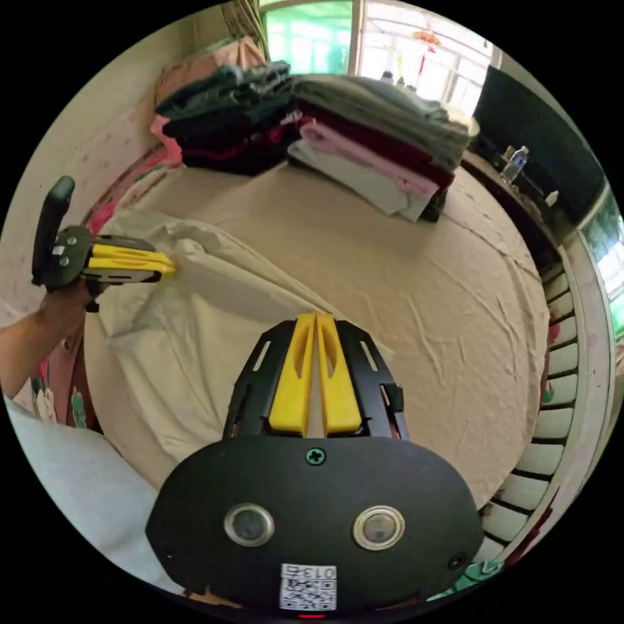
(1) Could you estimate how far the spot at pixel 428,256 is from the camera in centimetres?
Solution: 27.6 centimeters
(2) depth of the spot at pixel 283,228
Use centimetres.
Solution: 28.8 centimeters
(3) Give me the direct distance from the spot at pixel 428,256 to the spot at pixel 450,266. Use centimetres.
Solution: 5.1 centimeters
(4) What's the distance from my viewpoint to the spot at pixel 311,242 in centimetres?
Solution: 27.9 centimeters
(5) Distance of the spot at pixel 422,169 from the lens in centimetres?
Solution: 22.4 centimeters
